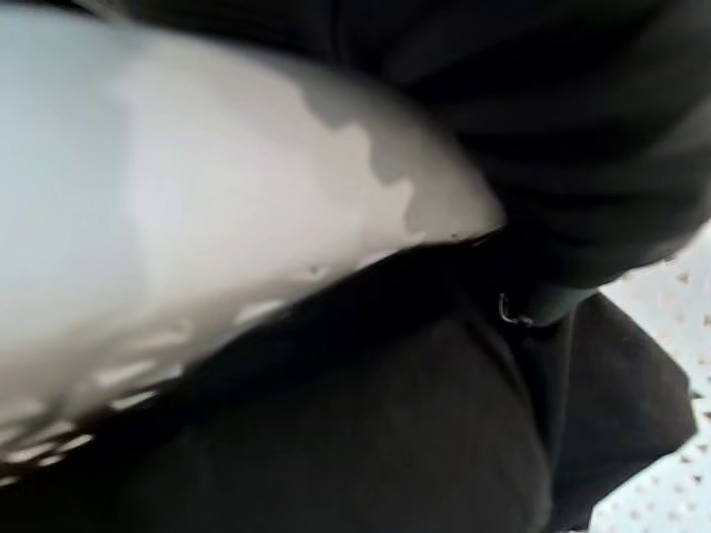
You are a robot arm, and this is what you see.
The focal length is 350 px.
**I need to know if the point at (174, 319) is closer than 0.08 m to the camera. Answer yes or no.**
yes

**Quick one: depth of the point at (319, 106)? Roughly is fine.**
0.07 m

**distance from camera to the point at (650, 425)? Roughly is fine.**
0.13 m

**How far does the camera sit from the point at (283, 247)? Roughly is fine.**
0.07 m

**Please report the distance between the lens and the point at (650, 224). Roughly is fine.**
0.07 m

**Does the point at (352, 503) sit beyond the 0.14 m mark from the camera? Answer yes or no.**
no

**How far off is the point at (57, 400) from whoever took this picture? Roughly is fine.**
0.07 m

